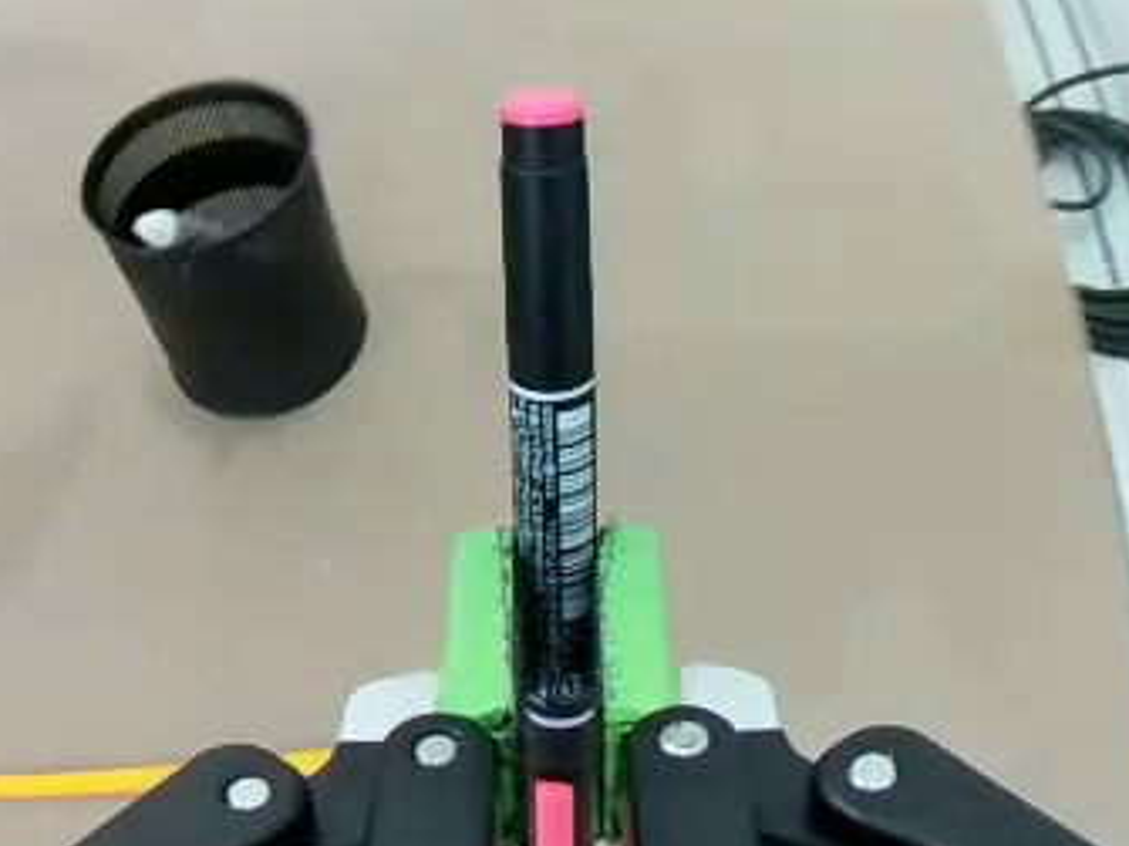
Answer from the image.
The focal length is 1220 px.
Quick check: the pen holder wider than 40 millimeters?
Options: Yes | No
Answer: Yes
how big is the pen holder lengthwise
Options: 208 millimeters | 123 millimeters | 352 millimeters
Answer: 123 millimeters
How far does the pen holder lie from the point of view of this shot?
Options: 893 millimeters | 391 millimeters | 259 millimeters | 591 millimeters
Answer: 391 millimeters
